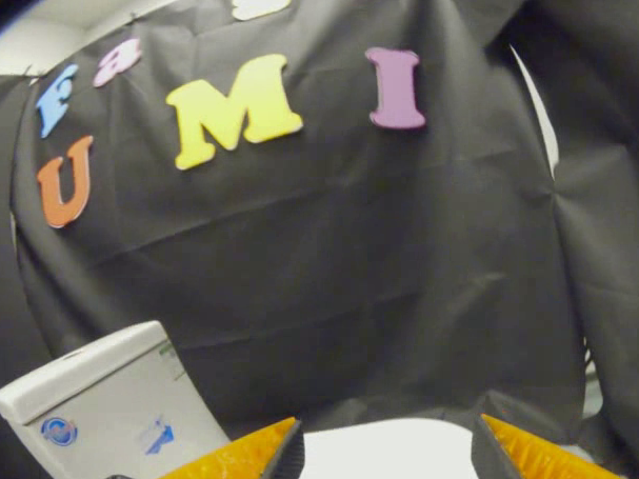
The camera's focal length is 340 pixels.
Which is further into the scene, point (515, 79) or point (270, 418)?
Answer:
Point (270, 418)
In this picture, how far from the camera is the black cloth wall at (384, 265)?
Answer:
About 96 cm
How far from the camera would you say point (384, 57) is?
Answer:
About 87 cm
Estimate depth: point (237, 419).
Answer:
About 105 cm
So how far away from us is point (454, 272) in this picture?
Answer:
About 93 cm
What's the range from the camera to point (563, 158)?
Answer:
About 66 cm
